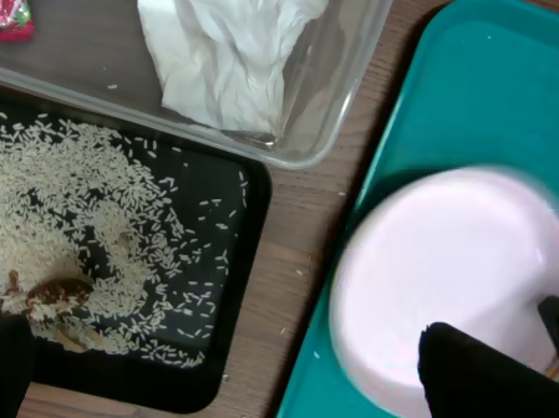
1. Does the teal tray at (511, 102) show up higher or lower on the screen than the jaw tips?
higher
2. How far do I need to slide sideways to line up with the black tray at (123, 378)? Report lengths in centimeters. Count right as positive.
-8.2
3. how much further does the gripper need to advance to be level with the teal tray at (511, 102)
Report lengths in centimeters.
22.7
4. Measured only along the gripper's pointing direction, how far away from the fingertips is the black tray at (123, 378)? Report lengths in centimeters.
14.9
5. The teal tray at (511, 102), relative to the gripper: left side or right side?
right
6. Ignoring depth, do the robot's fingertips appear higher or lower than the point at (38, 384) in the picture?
higher
